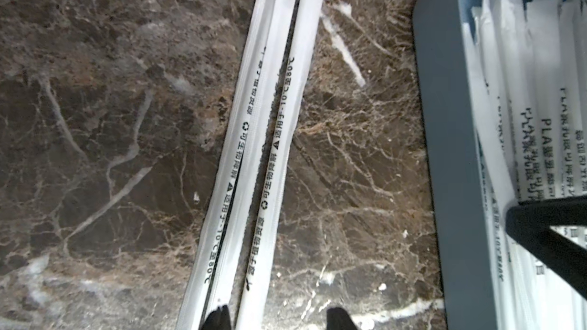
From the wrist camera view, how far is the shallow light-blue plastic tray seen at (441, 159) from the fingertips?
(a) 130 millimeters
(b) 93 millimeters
a
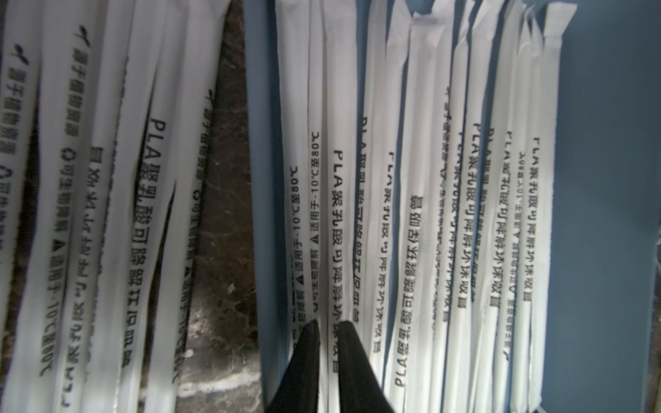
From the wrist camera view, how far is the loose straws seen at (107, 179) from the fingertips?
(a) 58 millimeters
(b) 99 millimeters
b
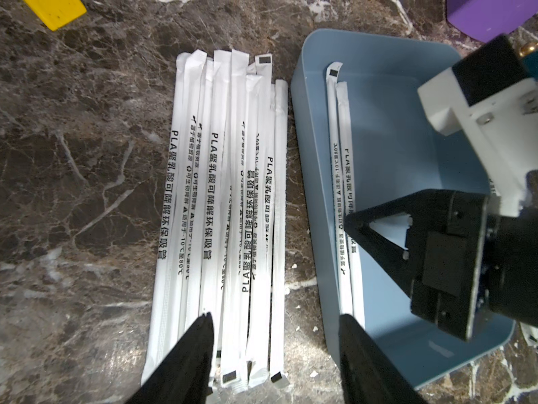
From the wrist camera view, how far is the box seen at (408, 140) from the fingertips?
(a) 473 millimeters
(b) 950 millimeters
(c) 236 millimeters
c
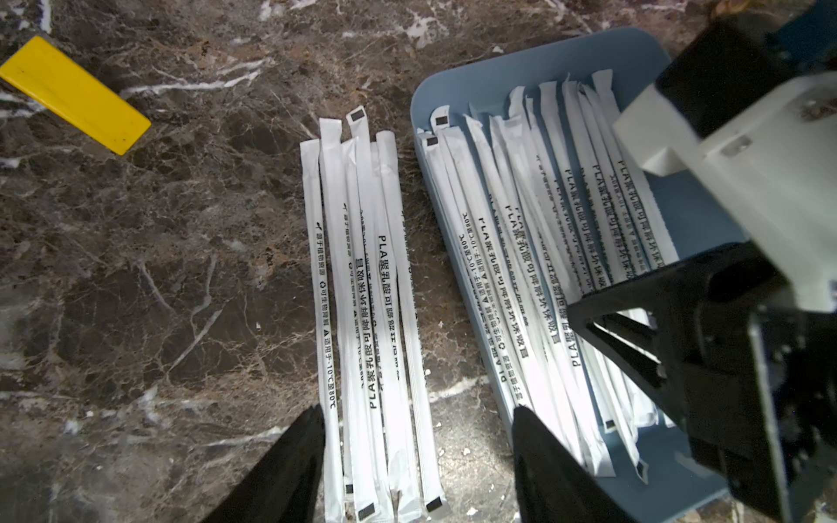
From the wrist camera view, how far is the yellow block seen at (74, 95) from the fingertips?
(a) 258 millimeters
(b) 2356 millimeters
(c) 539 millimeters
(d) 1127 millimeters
a
